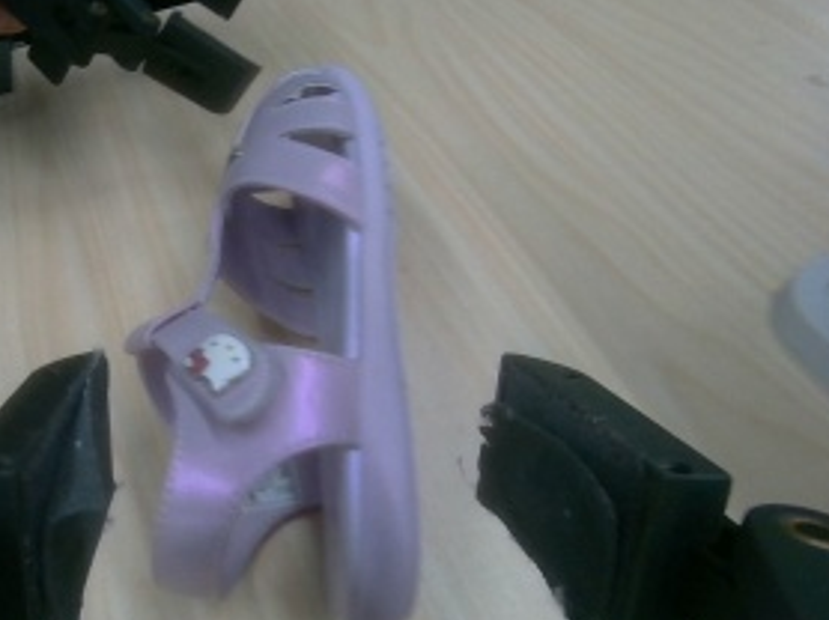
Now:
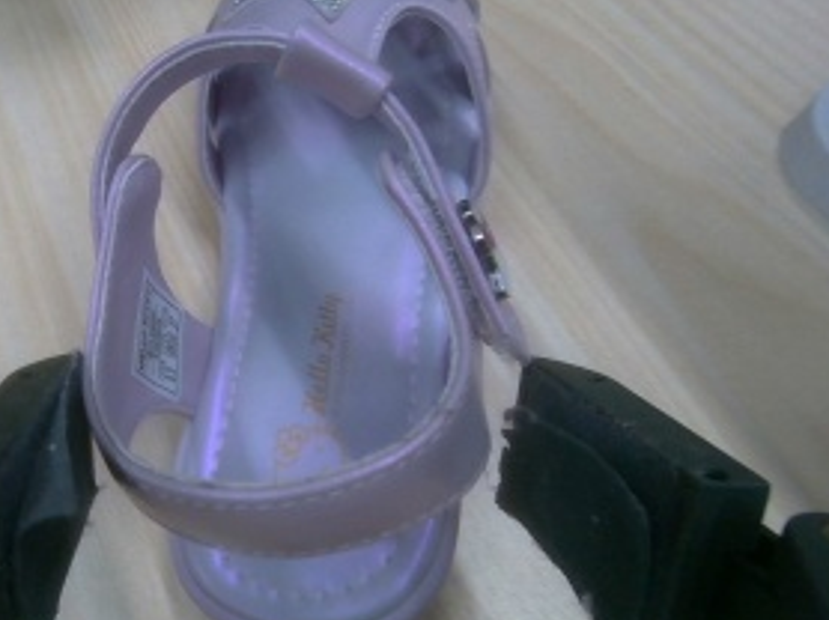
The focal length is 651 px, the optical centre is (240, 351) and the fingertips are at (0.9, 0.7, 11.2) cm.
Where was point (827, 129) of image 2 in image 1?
[803, 298]
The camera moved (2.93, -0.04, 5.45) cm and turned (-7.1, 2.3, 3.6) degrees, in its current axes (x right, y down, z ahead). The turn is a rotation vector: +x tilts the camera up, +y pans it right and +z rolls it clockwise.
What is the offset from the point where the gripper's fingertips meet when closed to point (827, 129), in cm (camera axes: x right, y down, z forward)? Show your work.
Same point in image 1: (803, 298)
Lens distortion: small
With the camera's turn undone = (803, 298) rotated by (7.1, -2.3, -3.6) degrees = (763, 184)
Disparity in x = 763 - 827 = -64 px
Pixels from centre = 763 - 240 = 523 px
Depth = (focal length × move right - pixels from centre × move ahead) / disparity = (651 × 2.93 - 523 × 5.45) / (-64) = (1907.43 - 2850.35) / (-64) = -942.92 / (-64) = 14.7 cm
Right of the camera ≈ 13.4 cm
Down from the camera ≈ -5.1 cm
From the fingertips = (right, down, depth) - fingertips = (13.4, -5.1, 14.7) - (0.9, 0.7, 11.2) = (12.5, -5.8, 3.5) cm
Would the fingertips close on that exact spot? no
